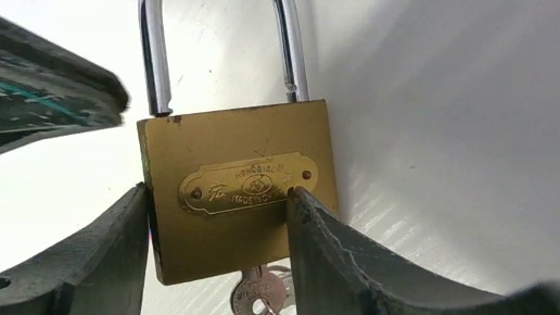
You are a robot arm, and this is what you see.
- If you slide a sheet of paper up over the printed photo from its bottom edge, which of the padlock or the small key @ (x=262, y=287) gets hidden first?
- The small key.
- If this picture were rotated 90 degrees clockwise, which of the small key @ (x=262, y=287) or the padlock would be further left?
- The small key.
